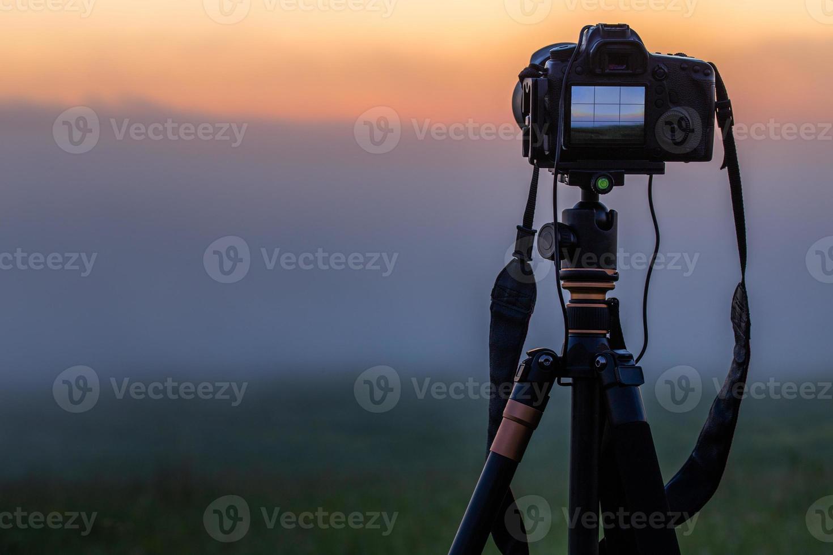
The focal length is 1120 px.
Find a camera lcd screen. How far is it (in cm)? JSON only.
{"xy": [606, 115], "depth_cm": 82.3}
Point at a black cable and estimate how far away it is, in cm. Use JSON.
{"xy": [555, 190], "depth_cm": 82.2}
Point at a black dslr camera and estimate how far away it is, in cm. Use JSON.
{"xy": [614, 106], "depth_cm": 82.3}
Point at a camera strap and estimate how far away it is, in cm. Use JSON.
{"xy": [735, 383], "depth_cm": 87.5}
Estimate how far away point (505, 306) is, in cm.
89.4
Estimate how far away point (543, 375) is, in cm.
82.8
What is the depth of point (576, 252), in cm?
83.6
